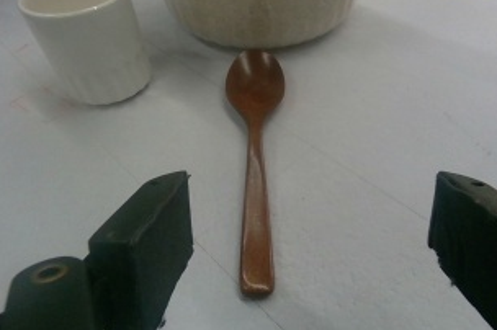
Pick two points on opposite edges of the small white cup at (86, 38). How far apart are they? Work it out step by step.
True size ≈ 6.0 cm
Edge pixels: (48, 58), (135, 14)
Size in the image = √((135 - 48)² + (58 - 14)²) = 97 px
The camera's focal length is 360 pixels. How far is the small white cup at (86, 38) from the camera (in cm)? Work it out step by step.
Distance = focal length × true size / size in the image = 360 × 6.0 / 97 = 22.3 cm
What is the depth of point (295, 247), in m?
0.179
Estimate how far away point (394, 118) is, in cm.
24.0
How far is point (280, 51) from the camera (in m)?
0.295
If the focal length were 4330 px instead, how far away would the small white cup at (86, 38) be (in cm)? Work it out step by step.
Distance = focal length × true size / size in the image = 4330 × 6.0 / 97 = 267.8 cm
